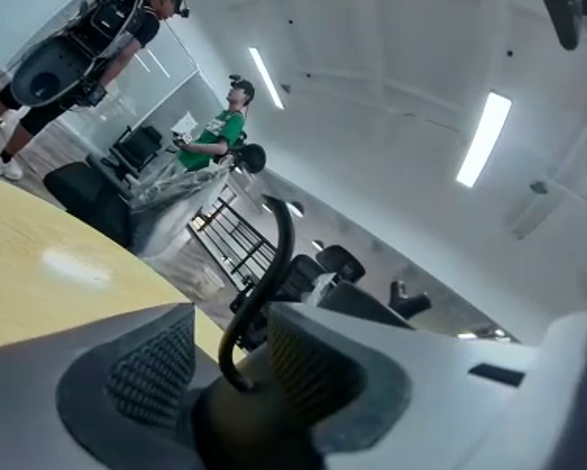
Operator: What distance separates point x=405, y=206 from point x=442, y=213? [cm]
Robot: Looks like 63.0cm.
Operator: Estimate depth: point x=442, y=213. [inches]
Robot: 150.3in from the camera.
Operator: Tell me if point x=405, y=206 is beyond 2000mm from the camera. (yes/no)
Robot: Yes.
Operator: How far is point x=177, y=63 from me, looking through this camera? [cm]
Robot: 315.5cm or so.
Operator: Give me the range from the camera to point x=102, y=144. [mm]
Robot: Point x=102, y=144 sits about 3021mm away.
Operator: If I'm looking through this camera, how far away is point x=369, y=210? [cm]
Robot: Roughly 415.0cm from the viewpoint.
